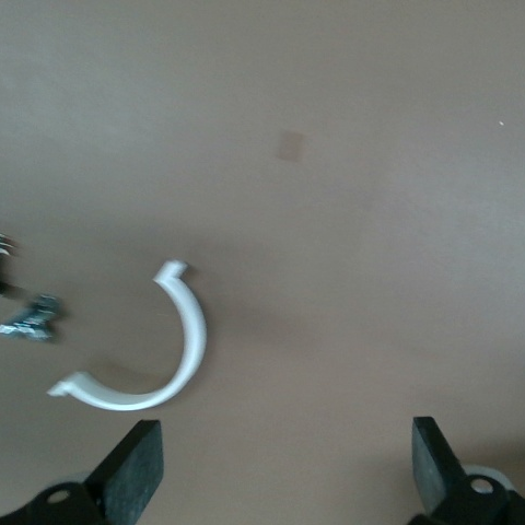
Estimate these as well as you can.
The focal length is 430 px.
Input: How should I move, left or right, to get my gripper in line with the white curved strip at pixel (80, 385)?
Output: It's left for the white curved strip at pixel (80, 385).
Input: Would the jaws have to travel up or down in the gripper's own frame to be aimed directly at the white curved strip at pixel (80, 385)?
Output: In the gripper's own frame, pointing straight at the white curved strip at pixel (80, 385) requires the gripper to move down.
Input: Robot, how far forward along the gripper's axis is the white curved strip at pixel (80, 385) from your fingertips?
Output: Roughly 11.1 in ahead of the tips.
